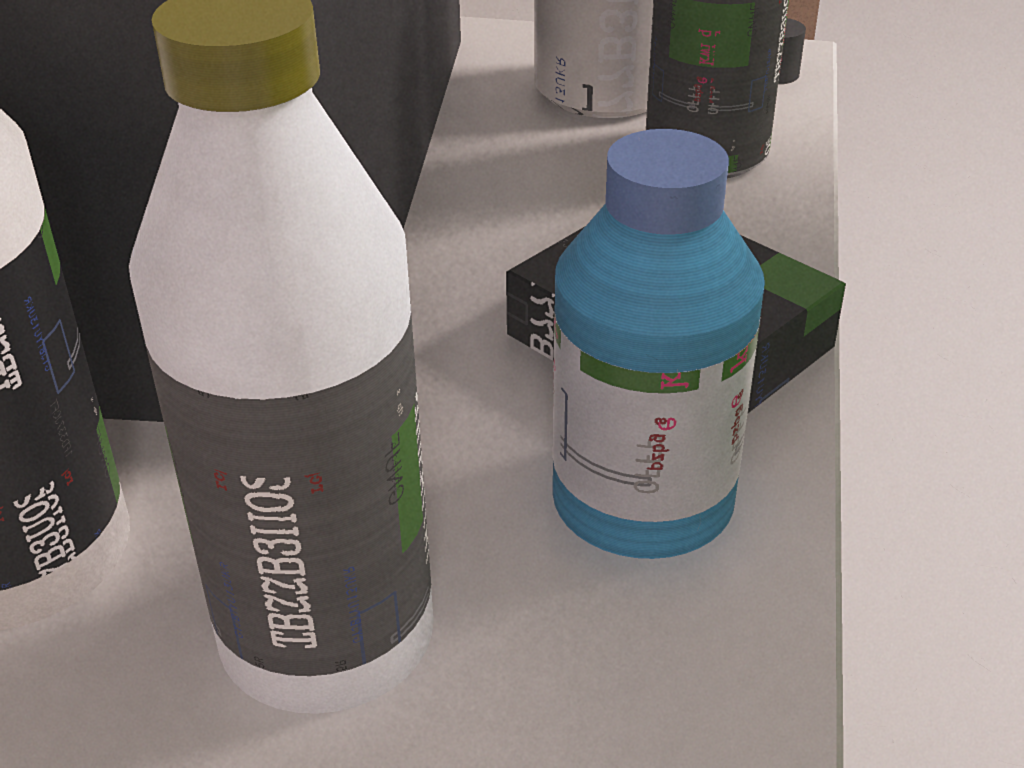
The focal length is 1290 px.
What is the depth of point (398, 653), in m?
0.330
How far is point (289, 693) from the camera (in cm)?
32.6
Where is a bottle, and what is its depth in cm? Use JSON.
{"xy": [284, 365], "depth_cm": 26.0}
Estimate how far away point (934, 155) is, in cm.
216.2
